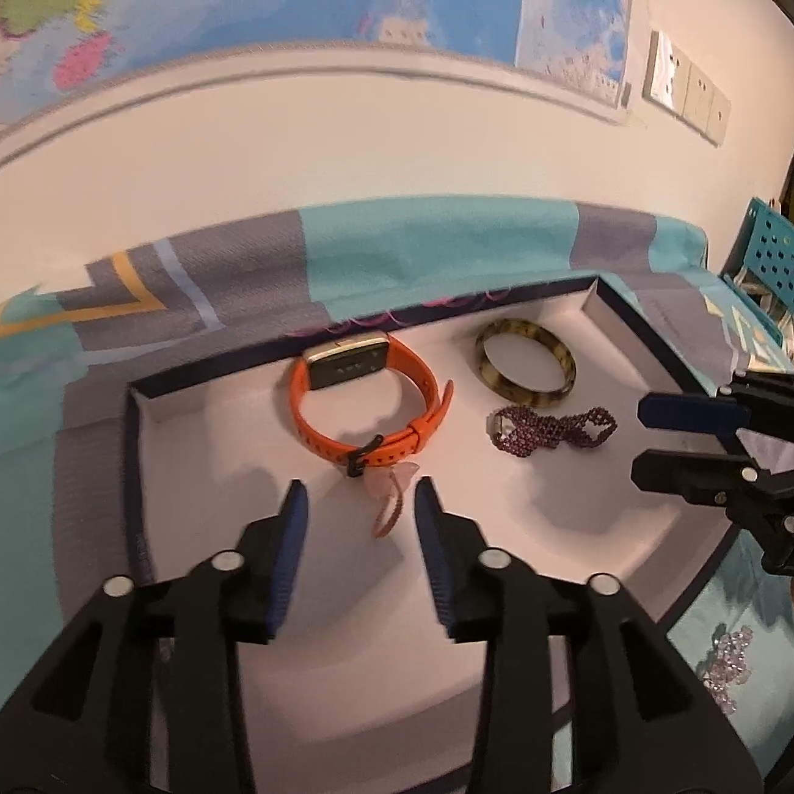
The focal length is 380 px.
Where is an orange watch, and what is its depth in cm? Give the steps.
Position in the image: (344, 360)
Edge pixels: (301, 356), (424, 446)
Span in pixels = √((424 − 301)² + (446 − 356)²) = 152 px
Physical span ≈ 6.6 cm
Distance = focal length × physical span ÷ span in pixels = 380 × 6.6 ÷ 152 = 16.5 cm
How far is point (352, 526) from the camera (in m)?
0.142
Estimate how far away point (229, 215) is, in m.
0.210
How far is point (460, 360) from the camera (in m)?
0.197
